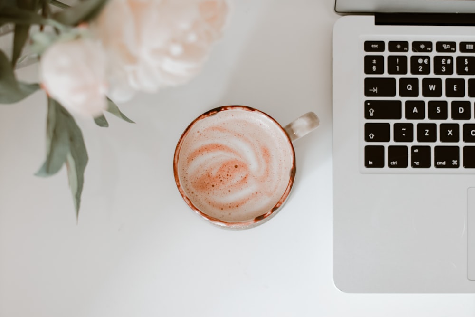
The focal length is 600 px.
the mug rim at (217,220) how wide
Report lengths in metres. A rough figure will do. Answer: ~0.10 m
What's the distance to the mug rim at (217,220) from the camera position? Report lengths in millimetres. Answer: ~467 mm
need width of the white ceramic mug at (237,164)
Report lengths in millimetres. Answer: ~100 mm
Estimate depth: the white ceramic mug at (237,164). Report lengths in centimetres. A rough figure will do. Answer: ~50 cm
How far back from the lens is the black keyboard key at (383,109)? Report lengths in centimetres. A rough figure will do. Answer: ~48 cm
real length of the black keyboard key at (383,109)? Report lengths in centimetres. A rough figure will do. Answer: ~3 cm
